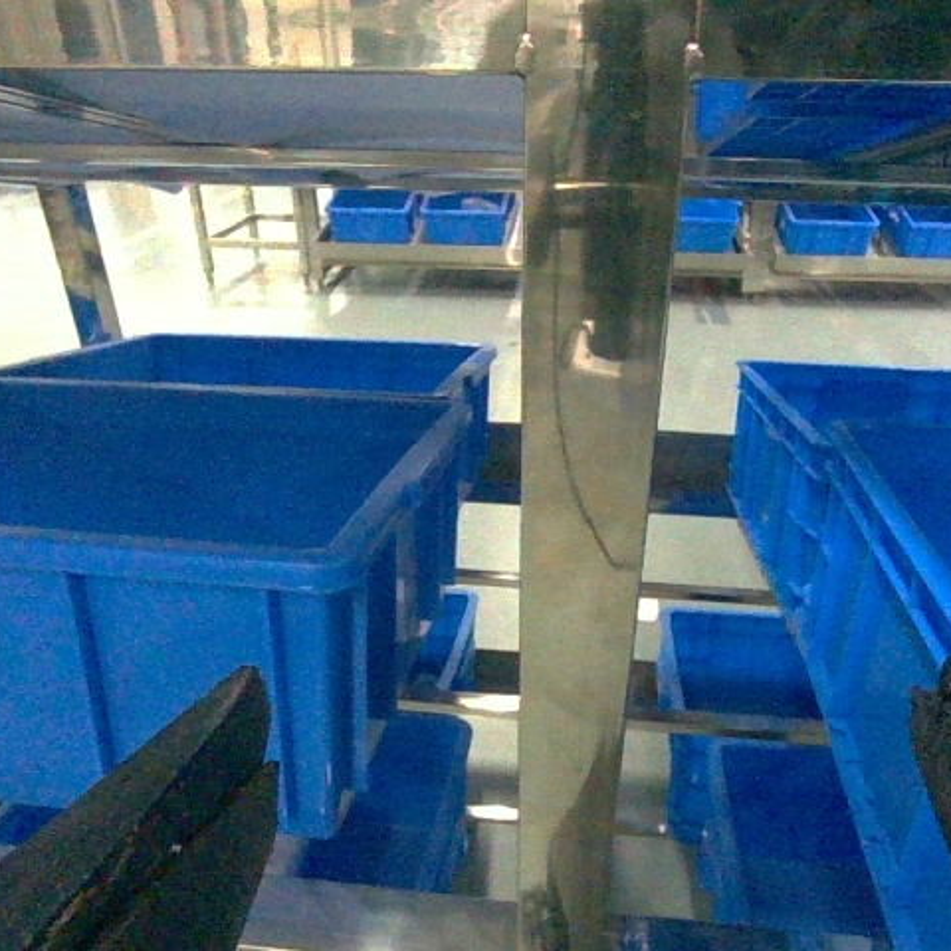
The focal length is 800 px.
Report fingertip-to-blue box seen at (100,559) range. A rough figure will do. 335 millimetres
